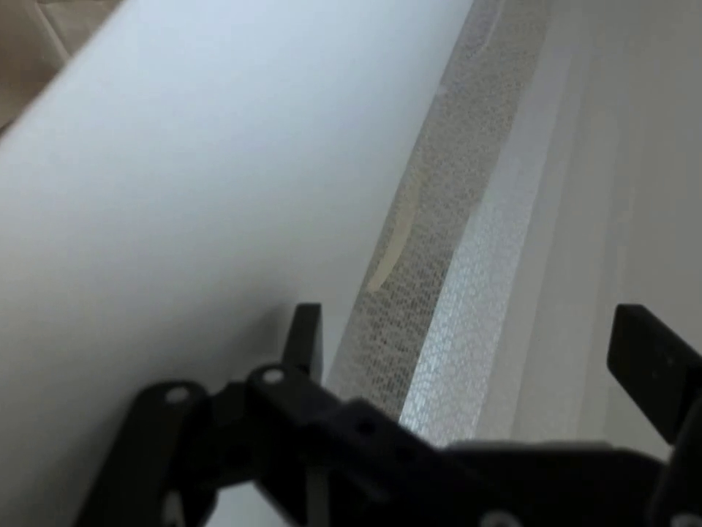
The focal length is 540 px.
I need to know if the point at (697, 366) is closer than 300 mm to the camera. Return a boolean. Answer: True
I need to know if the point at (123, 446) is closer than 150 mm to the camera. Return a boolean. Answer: True
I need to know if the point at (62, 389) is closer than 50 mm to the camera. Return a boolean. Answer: False
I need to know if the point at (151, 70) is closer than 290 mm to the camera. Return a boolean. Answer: True
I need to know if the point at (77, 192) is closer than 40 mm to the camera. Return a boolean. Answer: False
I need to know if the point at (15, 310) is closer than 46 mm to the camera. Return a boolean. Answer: False
